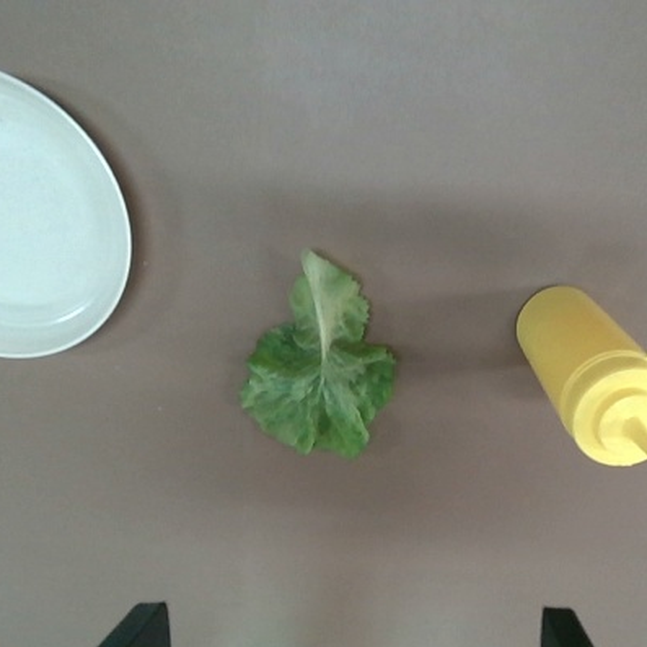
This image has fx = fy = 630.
Rotate this picture by 180°. Which side is the yellow bottle at pixel (607, 387) on relative to the leaf at pixel (318, 383), left or right?
left
Consider two claims. First: the leaf at pixel (318, 383) is farther from the lens than the yellow bottle at pixel (607, 387). Second: the yellow bottle at pixel (607, 387) is farther from the lens than the leaf at pixel (318, 383). Which one is wrong, the first claim or the second claim?
the second claim
Moving the leaf at pixel (318, 383) and the yellow bottle at pixel (607, 387) only sideways so that one eclipses the other as seen from the camera, which does the eclipsing, the yellow bottle at pixel (607, 387) or the leaf at pixel (318, 383)?
the yellow bottle
In a horizontally flipped copy of this image, which side of the leaf at pixel (318, 383) would the yellow bottle at pixel (607, 387) be on, right or left?
left
Sliding the camera sideways to centre the plate at pixel (5, 228), which way should it move, right or left?
left
